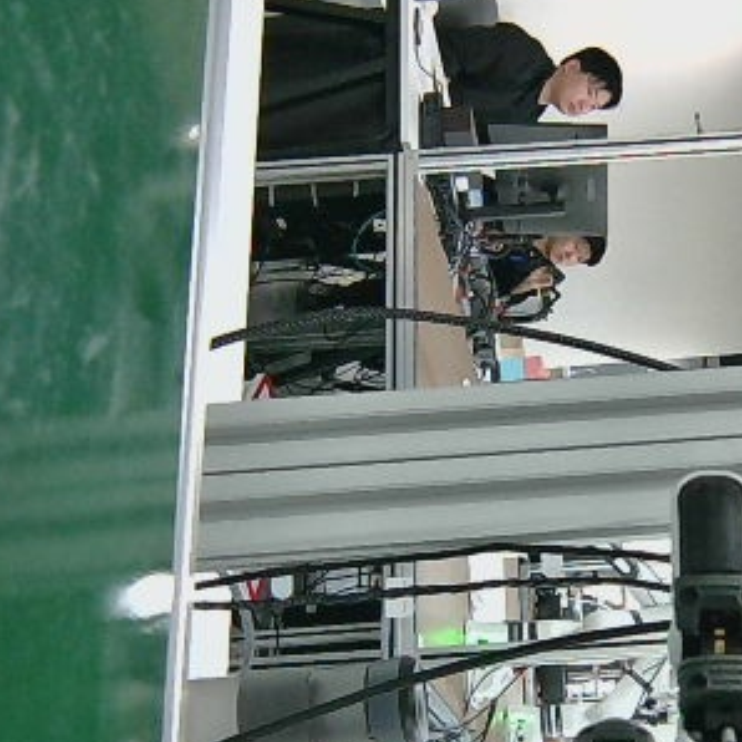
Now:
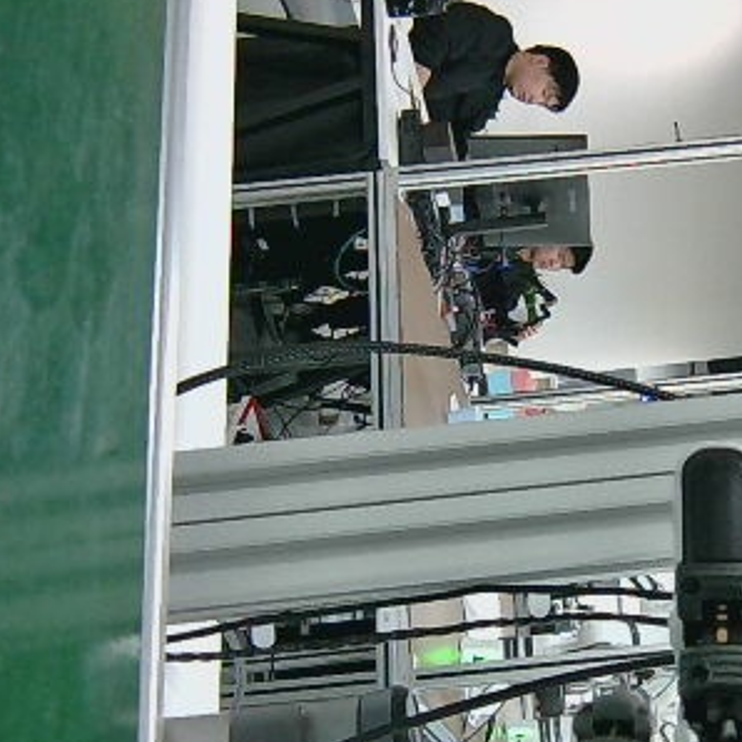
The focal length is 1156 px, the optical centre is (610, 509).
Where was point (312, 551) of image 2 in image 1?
[327, 506]
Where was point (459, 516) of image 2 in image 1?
[469, 477]
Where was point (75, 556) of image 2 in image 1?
[112, 484]
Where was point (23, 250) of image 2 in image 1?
[73, 195]
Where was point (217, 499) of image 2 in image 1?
[240, 451]
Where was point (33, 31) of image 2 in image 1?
out of view
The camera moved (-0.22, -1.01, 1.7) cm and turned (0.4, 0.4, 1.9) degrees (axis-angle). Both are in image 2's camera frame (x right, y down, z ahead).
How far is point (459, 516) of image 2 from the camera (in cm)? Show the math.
In image 1: (469, 477)
Lens distortion: small
Without the rotation = (469, 477) rotated by (-0.4, -0.4, -1.9) degrees = (460, 490)
Disparity in y = 490 − 516 = -26 px
Pixels from centre = 490 − 509 = -19 px
Depth = (focal length × move down − pixels from centre × move ahead) ÷ disparity = (1156 × (-1.01) − (-19) × 1.7) ÷ (-26) = (-1167.56 − (-32.3)) ÷ (-26) = -1135.26 ÷ (-26) = 43.7 cm
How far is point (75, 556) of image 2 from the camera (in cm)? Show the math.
In image 1: (112, 484)
Lens distortion: small
Without the rotation = (112, 484) rotated by (-0.4, -0.4, -1.9) degrees = (102, 509)
Disparity in y = 509 − 556 = -47 px
Pixels from centre = 509 − 509 = 0 px
Depth = (focal length × move down − pixels from centre × move ahead) ÷ disparity = (1156 × (-1.01) − 0 × 1.7) ÷ (-47) = (-1167.56 − 0) ÷ (-47) = -1167.56 ÷ (-47) = 24.8 cm
